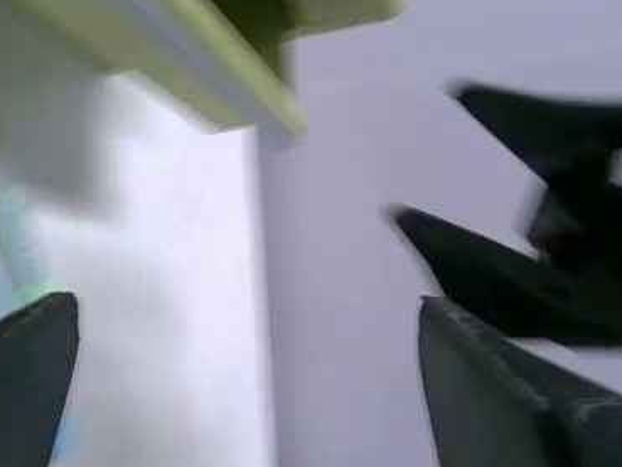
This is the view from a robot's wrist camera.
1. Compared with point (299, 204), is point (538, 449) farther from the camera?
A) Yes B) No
B) No
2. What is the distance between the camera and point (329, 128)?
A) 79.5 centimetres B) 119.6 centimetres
A) 79.5 centimetres
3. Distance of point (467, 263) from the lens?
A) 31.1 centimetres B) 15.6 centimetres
A) 31.1 centimetres
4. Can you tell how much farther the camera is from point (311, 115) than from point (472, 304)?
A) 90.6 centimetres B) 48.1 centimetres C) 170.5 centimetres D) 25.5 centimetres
B) 48.1 centimetres
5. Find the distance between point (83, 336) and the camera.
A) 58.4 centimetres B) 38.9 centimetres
B) 38.9 centimetres
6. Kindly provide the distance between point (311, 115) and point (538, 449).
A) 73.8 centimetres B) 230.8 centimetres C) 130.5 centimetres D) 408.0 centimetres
A) 73.8 centimetres
